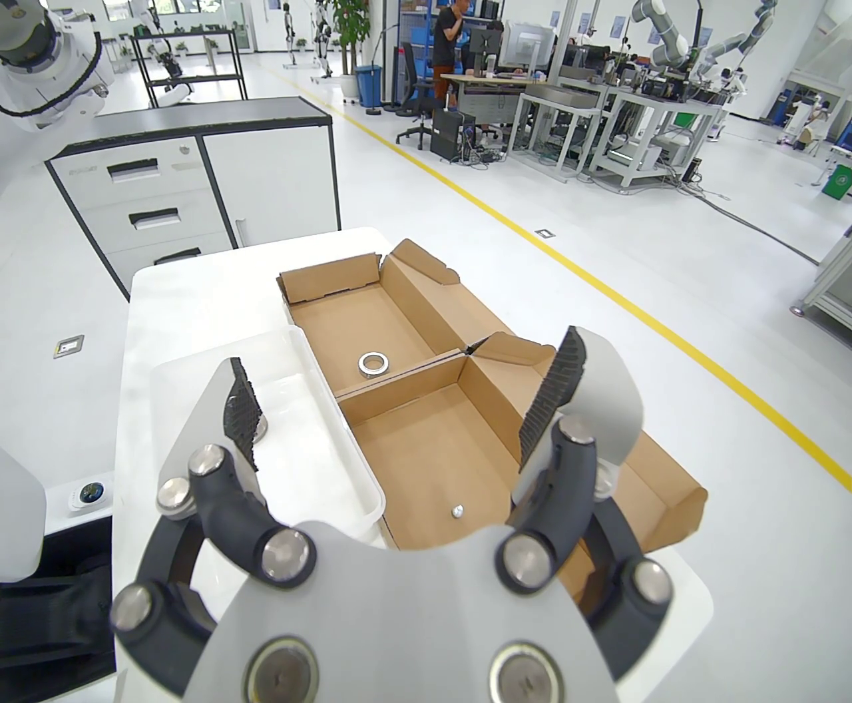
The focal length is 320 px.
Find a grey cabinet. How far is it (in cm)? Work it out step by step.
Location: (198, 172)
Edges: (74, 217), (332, 138)
Span in the image = sqrt((332 - 74)^2 + (217 - 138)^2) = 270 px
Actual span: about 77.3 cm
Depth = focal length * actual span / span in the image = 320 * 77.3 / 270 = 91.6 cm
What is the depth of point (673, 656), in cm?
30.6
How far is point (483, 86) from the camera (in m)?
3.448
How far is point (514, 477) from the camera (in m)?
0.433
